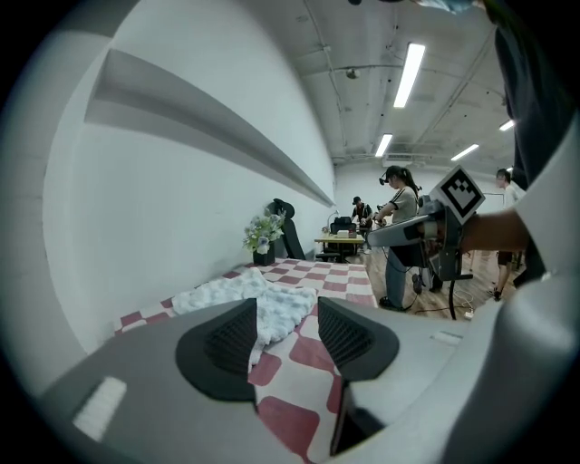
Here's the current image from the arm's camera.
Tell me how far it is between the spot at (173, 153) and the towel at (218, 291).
1.8 ft
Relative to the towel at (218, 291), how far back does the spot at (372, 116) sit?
5.9 ft
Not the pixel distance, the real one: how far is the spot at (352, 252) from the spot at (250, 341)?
7.2 ft
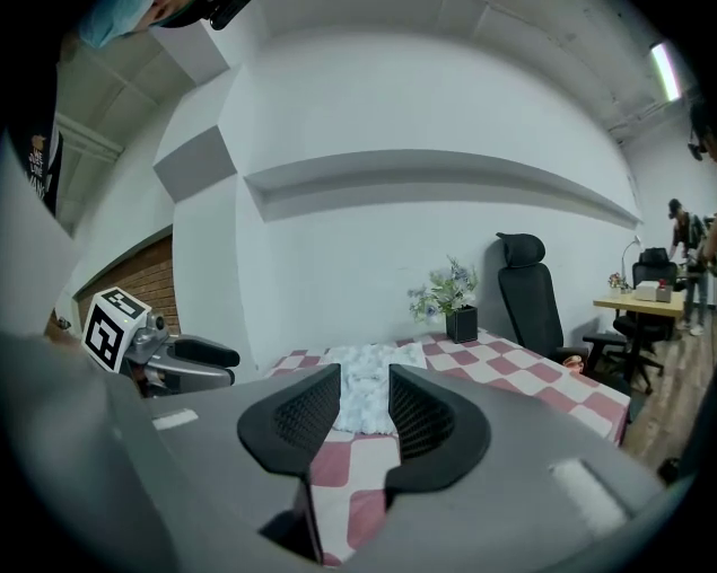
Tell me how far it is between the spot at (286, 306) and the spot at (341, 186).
1.9 ft
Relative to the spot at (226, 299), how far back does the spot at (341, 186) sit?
0.5 ft
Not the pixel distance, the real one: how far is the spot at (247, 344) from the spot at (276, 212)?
1.8 ft
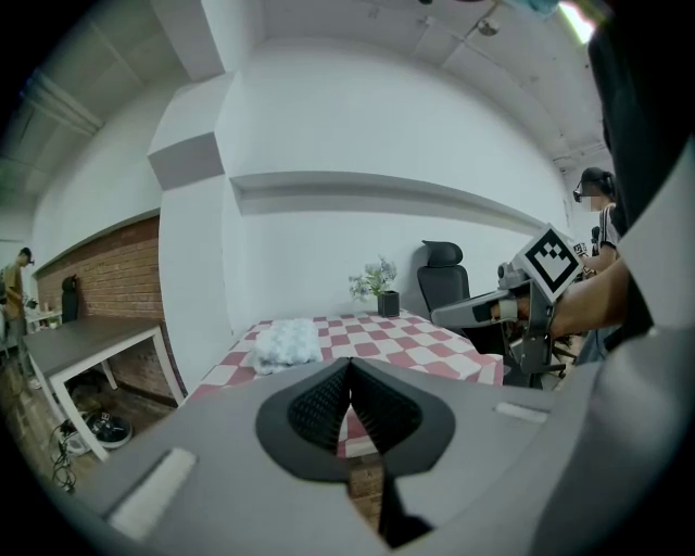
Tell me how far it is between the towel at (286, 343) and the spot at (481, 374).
1.7 ft
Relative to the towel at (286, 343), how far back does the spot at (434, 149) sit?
1.4 ft
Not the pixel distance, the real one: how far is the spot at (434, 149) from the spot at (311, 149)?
2.5 ft
